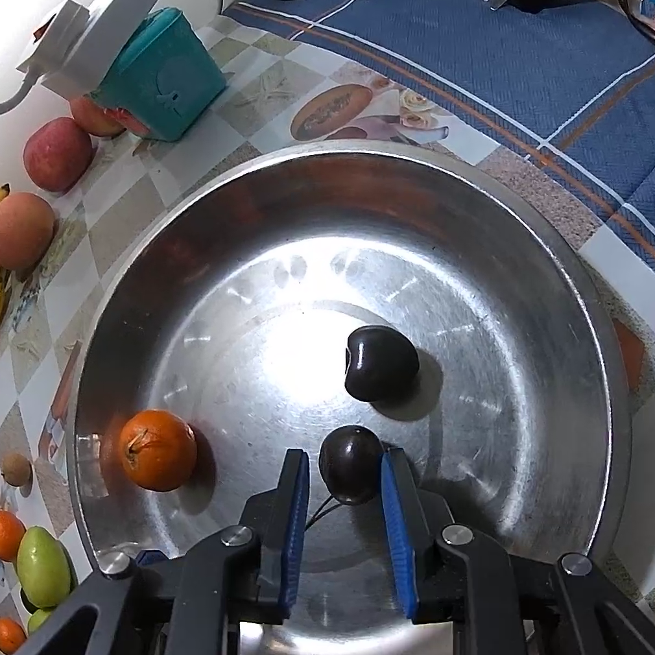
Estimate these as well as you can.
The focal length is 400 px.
[request] Is it false that the orange at [157, 441] sits right of the photo's centre?
[reply] yes
[request] If the arm reached for the image centre instead of the brown round fruit at [17, 470], which way would it need to shift to reach the brown round fruit at [17, 470], left or right?
[reply] left
[request] To place a cup beside the orange at [157, 441] on the side away from the dark cherry at [381, 356], should it go left or right of the orange at [157, 441] in the image?
[reply] left
[request] To line the brown round fruit at [17, 470] up horizontally with the dark cherry at [381, 356] in the image, which way should it not slide, right or left?
[reply] left
[request] To focus on the brown round fruit at [17, 470] instead of the dark cherry at [381, 356], should a photographer set the lens farther or nearer?
[reply] farther
[request] Measuring sideways from the teal box at [165, 78], which edge of the frame, left or right, could a ruler reach in the shortest distance?
[reply] left
